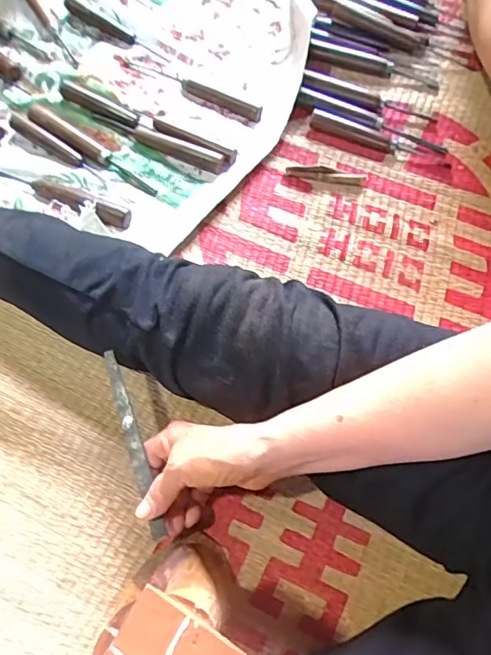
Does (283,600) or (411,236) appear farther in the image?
(411,236)

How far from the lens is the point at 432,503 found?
0.390m

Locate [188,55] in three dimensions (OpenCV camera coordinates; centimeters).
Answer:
(-7.1, -33.6, 63.8)

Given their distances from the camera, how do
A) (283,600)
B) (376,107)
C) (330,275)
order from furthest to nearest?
(376,107), (330,275), (283,600)

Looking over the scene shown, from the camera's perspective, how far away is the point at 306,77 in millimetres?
607

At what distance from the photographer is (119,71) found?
24.62 inches

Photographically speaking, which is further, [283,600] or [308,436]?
[283,600]

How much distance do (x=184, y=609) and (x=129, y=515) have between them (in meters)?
0.180

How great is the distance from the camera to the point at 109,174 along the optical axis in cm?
57.9

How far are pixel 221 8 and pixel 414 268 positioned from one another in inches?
16.33

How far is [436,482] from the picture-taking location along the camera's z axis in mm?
384

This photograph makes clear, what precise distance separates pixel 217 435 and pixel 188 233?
0.253m

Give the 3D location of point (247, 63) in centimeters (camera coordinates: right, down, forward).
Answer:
(0.3, -32.4, 63.5)

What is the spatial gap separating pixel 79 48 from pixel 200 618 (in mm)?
634

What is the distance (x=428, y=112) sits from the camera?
61.9 cm

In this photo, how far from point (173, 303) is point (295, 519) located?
22.2 centimetres

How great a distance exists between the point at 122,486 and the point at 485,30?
586mm

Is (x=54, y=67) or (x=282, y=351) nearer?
(x=282, y=351)

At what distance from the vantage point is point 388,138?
0.603 metres

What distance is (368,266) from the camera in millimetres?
560

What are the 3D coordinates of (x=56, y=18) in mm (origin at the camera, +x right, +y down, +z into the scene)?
(-238, -387, 646)

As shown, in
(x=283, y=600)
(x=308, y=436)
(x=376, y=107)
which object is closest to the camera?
(x=308, y=436)

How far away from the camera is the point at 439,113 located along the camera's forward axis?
2.030ft
